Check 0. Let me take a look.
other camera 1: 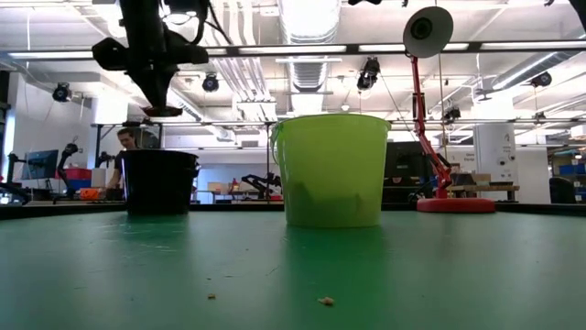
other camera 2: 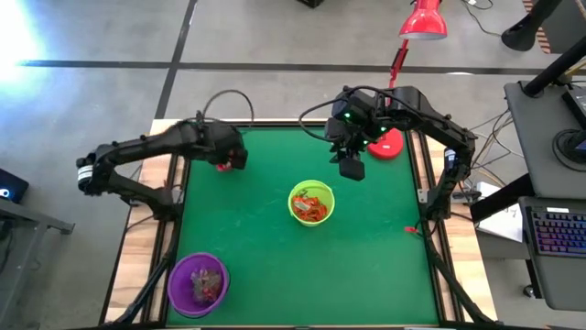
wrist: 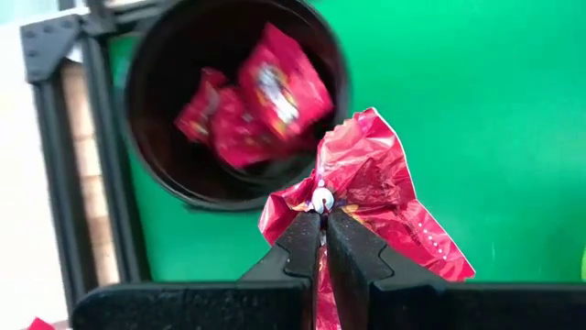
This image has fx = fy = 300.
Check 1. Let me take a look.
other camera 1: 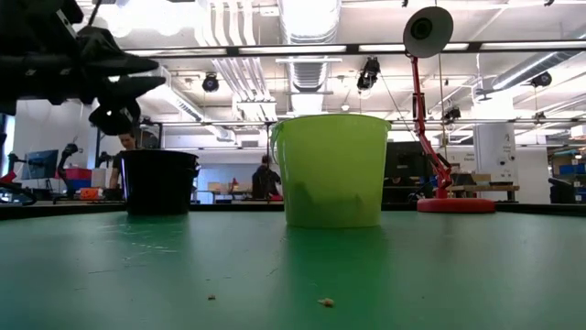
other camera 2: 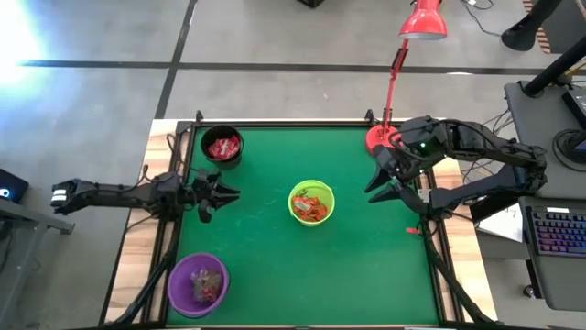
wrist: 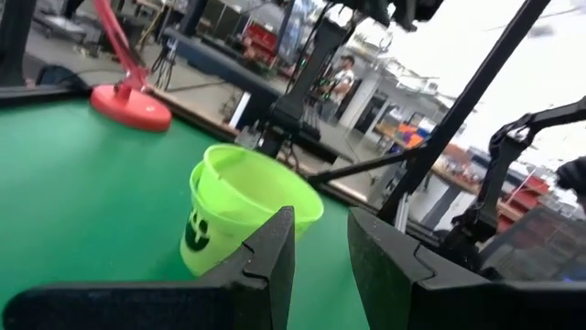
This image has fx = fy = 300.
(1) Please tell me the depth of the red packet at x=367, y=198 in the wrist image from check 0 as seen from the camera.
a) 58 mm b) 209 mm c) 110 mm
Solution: c
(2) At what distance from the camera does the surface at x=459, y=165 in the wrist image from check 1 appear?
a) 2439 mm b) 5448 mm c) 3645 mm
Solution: a
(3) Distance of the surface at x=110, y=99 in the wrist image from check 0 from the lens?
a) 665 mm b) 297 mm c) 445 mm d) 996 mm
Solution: b
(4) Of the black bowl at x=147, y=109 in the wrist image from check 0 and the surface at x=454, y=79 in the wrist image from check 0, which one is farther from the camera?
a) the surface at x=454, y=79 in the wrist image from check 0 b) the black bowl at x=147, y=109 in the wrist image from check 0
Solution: a
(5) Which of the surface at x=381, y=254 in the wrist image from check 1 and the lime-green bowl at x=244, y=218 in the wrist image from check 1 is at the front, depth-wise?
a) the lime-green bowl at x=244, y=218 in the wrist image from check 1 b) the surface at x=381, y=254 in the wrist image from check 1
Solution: b
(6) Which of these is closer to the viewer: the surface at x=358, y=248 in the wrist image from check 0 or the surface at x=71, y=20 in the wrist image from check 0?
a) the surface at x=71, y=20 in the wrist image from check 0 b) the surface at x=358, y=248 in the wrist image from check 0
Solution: b
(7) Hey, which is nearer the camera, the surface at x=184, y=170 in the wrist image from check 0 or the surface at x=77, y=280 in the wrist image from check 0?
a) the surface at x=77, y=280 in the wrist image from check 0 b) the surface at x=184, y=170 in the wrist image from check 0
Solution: b
